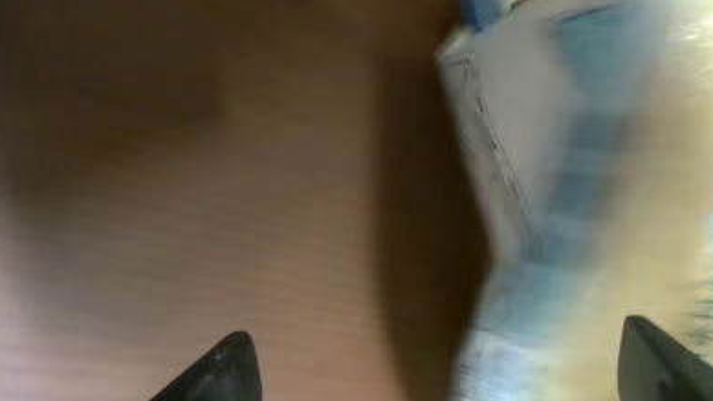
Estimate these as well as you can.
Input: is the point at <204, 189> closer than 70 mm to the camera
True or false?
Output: False
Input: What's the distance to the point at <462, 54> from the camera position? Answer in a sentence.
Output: The range from the camera to the point at <462, 54> is 164 mm.
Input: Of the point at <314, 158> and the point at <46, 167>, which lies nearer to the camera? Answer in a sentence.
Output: In the depth comparison of the point at <314, 158> and the point at <46, 167>, the closer one is the point at <46, 167>.
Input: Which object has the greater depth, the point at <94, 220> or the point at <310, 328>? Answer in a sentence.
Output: From the camera's viewpoint, the farther of the point at <94, 220> and the point at <310, 328> is the point at <310, 328>.
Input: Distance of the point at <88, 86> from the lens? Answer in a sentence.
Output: The distance between the lens and the point at <88, 86> is 127 mm.
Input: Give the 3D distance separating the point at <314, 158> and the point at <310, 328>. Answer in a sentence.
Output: Between the point at <314, 158> and the point at <310, 328>, the distance is 48 mm.
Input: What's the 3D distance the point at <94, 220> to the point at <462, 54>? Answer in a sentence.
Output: The 3D distance between the point at <94, 220> and the point at <462, 54> comes to 101 mm.
